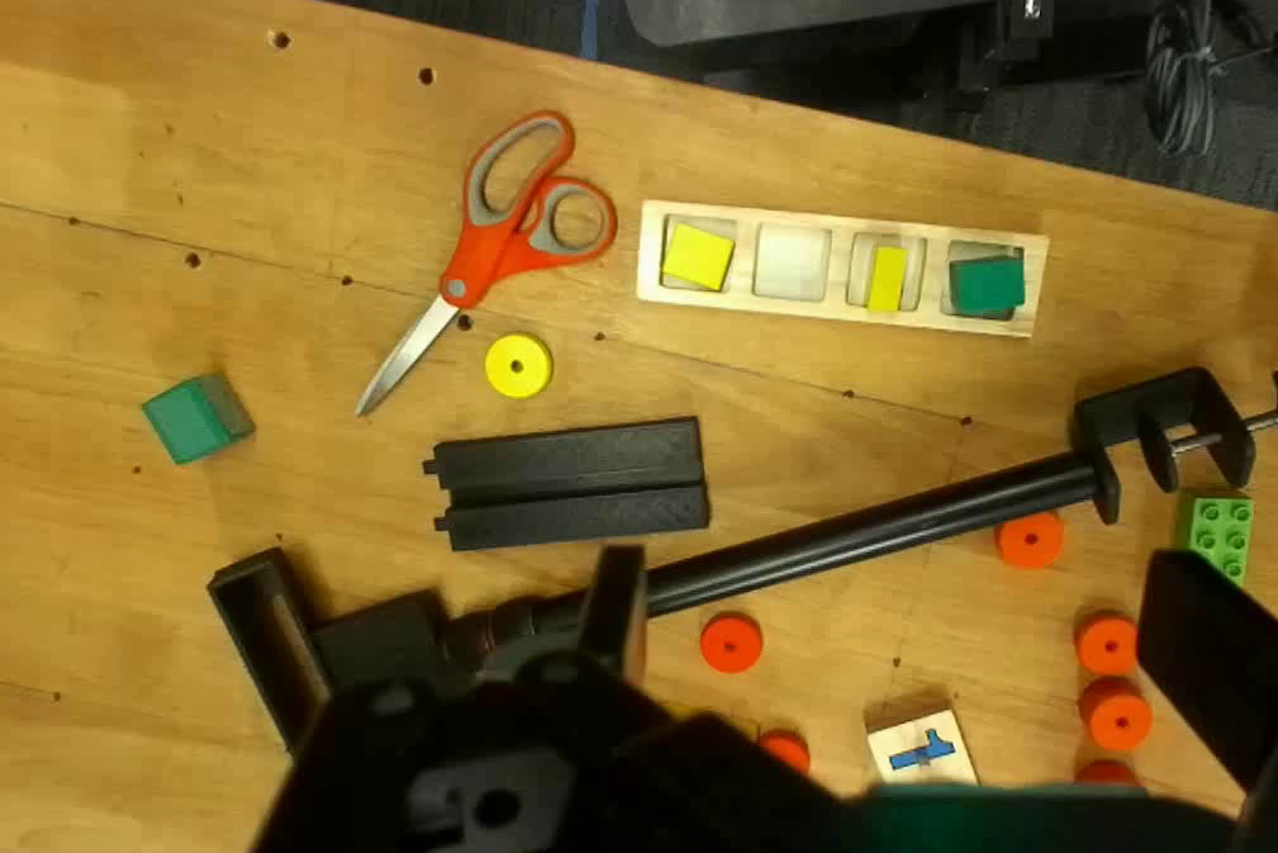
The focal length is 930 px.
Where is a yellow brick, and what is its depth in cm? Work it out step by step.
Position in the image: (699, 251)
Opposite edges: (668, 247), (728, 267)
Span in the image = √((728 - 668)² + (267 - 247)²) = 63 px
True span ≈ 3.4 cm
Depth = focal length × true span / span in the image = 930 × 3.4 / 63 = 50.2 cm
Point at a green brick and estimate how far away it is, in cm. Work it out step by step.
Position in the image: (198, 418)
Opposite edges: (180, 384), (215, 450)
Span in the image = √((215 - 180)² + (450 - 384)²) = 75 px
True span ≈ 4.1 cm
Depth = focal length × true span / span in the image = 930 × 4.1 / 75 = 50.8 cm
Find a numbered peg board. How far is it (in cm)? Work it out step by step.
Position in the image: (755, 260)
Opposite edges: (836, 319), (846, 218)
Span in the image = √((846 - 836)² + (319 - 218)²) = 101 px
True span ≈ 5.3 cm
Depth = focal length × true span / span in the image = 930 × 5.3 / 101 = 48.8 cm
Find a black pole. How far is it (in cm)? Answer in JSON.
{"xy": [1054, 482], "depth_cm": 48.7}
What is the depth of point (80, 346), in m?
0.545
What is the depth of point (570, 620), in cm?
53.7
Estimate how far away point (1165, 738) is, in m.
0.561
